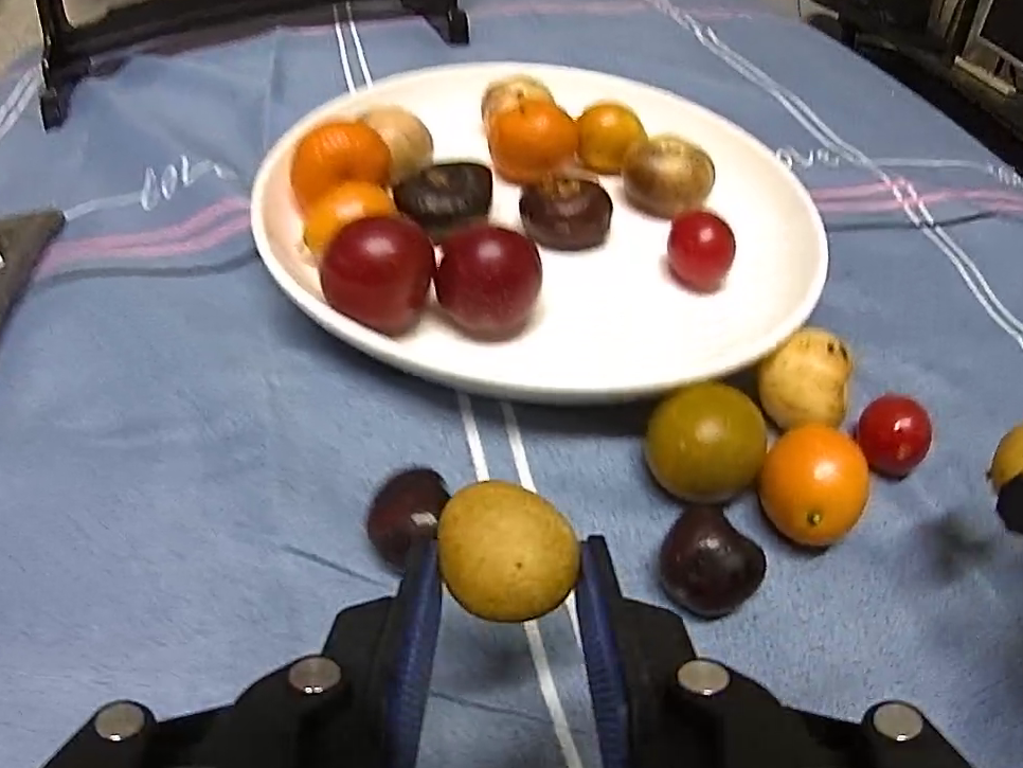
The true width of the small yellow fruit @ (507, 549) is 25 mm.
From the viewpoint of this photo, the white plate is 252 mm away.
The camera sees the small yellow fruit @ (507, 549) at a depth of 108 mm.
